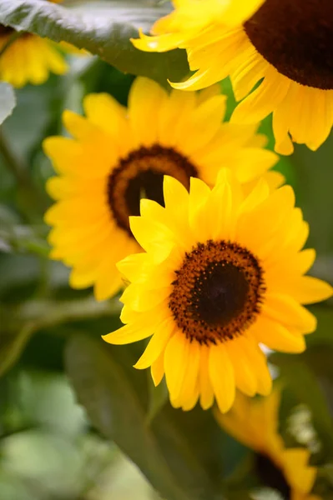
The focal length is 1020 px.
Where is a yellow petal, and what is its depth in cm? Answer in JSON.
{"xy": [222, 377], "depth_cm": 59.2}
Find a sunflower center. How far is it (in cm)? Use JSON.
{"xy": [217, 292], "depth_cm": 58.6}
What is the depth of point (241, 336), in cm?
59.8
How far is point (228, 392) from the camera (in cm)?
59.3
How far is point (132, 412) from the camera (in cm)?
70.6
